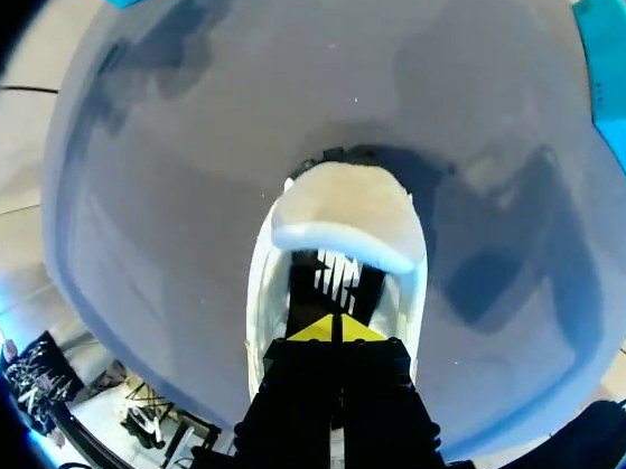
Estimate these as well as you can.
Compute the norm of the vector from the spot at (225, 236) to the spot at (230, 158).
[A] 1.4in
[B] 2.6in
[B] 2.6in

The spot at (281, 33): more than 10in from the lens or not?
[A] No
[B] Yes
[A] No

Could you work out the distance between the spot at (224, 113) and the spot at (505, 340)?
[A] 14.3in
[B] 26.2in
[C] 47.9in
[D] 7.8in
[A] 14.3in

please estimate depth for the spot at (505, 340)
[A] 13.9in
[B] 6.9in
[B] 6.9in

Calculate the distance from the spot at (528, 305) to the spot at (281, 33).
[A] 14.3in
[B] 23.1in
[A] 14.3in

